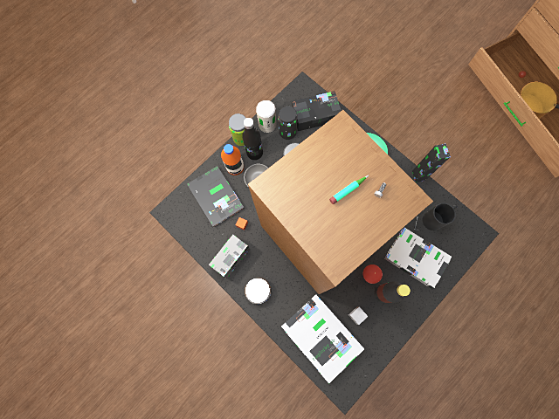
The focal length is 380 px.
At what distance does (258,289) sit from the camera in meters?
1.214

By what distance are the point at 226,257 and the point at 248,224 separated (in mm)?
154

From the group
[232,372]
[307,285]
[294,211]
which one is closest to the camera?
[294,211]

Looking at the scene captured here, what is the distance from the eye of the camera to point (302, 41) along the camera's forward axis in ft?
7.921

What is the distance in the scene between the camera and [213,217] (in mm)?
1293

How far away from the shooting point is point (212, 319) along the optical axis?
198.8 centimetres

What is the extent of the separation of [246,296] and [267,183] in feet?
1.606

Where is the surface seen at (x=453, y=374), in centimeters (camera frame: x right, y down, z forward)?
(87.7, 83.3, 189.3)

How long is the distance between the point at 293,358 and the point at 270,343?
0.797m

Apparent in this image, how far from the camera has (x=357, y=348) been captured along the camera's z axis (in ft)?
3.817

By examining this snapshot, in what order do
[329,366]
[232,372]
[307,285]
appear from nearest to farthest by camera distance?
[329,366] < [307,285] < [232,372]

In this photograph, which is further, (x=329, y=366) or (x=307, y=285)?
(x=307, y=285)

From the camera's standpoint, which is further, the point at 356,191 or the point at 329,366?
the point at 329,366

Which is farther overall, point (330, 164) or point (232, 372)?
point (232, 372)

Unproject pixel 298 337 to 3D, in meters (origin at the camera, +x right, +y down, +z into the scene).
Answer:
(0.059, 0.400, 1.176)

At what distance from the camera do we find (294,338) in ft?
3.856

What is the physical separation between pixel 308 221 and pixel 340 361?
1.821ft

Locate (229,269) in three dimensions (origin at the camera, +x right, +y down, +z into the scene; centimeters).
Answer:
(-16.0, 19.0, 119.6)

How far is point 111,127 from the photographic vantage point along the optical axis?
7.508 feet

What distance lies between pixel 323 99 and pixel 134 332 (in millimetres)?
1527

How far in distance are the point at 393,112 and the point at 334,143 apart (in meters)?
1.555

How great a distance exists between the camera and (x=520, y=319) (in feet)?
6.412

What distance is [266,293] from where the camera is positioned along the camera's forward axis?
1.210m
